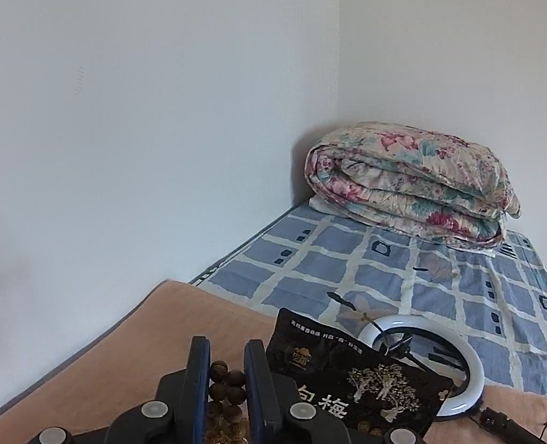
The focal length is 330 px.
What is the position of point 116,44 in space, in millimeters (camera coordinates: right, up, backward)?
(-222, 279, -409)

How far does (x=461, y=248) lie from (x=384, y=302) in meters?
0.490

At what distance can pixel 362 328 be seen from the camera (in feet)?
1.966

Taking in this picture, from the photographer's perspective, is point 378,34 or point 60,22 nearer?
point 60,22

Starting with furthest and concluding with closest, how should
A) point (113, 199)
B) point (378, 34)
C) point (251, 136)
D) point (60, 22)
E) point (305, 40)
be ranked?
point (378, 34) > point (305, 40) > point (251, 136) > point (113, 199) > point (60, 22)

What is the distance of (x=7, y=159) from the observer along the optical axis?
0.306 meters

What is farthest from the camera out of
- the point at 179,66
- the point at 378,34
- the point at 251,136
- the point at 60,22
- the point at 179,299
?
the point at 378,34

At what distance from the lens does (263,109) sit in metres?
0.867

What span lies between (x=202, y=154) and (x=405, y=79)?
1.095 meters

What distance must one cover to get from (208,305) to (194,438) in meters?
0.555

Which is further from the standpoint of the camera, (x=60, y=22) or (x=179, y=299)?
(x=179, y=299)

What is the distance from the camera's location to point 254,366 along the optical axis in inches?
3.87

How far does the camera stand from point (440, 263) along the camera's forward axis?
0.893m

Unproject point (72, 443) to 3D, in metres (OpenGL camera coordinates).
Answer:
(-0.046, -0.052, -0.054)

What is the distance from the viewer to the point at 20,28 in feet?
0.870

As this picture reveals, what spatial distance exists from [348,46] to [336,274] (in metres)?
1.105

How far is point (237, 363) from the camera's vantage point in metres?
0.485

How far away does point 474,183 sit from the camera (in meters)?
0.876

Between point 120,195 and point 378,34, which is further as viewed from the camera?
point 378,34

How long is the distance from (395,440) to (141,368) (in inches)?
18.98

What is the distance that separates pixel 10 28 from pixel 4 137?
0.144m

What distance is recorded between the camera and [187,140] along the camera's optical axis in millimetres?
619

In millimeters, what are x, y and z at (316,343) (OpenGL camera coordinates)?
(55, -144, -380)
